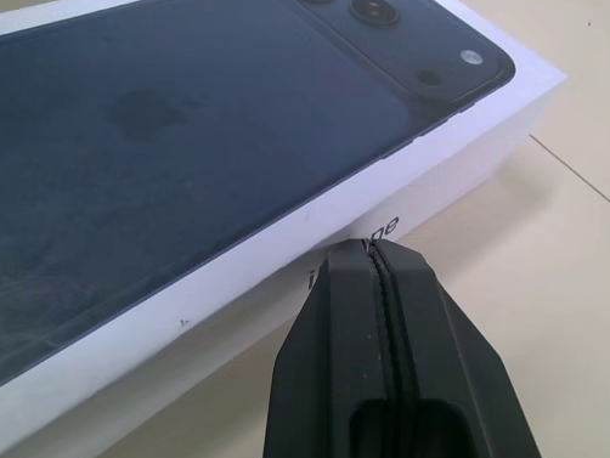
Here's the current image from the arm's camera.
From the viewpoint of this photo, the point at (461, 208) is 6.3 in away.
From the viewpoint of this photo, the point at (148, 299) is 3.1 in away.
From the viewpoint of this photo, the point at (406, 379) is 2.4 in away.
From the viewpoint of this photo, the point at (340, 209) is 3.7 in away.
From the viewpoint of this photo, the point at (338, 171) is 3.9 in away.
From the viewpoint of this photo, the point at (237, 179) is 3.7 in away.
